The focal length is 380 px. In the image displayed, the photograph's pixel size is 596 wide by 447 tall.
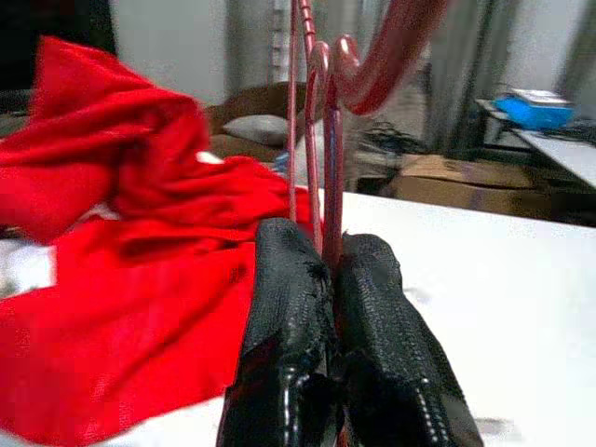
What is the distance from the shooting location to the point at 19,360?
7.69 inches

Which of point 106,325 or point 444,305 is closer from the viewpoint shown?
point 106,325

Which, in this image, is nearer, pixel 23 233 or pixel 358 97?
pixel 358 97

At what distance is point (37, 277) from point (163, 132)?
13.7 cm

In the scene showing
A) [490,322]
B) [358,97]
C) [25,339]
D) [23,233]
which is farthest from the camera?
[490,322]

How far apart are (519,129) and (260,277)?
1.47 m

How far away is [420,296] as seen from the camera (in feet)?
1.31

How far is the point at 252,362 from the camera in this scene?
0.199 feet

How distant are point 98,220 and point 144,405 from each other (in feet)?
0.48

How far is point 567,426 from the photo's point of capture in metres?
0.26

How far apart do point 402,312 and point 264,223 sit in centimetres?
4.4

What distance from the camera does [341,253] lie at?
0.09 m

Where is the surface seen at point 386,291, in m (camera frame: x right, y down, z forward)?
(0.016, 0.014, 0.071)

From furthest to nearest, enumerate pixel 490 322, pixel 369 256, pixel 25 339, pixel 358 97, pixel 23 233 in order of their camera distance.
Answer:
pixel 490 322 → pixel 23 233 → pixel 25 339 → pixel 369 256 → pixel 358 97

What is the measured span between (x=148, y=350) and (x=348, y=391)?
18.4 cm

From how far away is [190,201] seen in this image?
31.2 centimetres

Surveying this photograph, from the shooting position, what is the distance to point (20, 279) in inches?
9.25

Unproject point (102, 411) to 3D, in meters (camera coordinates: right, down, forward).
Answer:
(-0.097, 0.097, 0.191)

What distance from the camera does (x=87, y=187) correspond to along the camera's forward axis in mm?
288

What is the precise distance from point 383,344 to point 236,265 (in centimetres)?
21.5

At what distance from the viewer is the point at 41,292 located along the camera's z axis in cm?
21.6

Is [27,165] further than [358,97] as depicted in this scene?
Yes

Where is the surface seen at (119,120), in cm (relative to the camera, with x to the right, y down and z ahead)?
(-13.7, -7.5, 29.4)
